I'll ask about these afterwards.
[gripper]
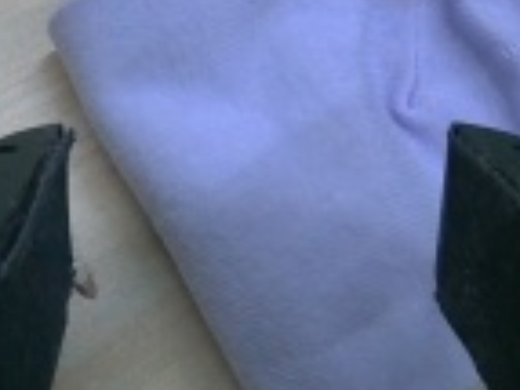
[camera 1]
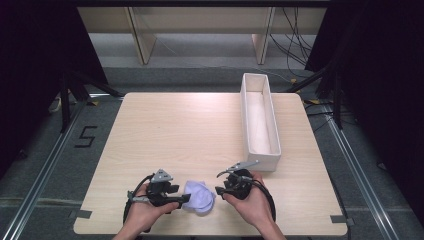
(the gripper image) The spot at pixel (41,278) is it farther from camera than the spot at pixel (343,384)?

No.

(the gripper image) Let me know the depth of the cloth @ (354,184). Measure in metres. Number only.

0.117

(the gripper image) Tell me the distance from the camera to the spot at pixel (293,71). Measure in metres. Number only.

0.133

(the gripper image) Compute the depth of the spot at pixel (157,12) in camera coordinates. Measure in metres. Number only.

0.130

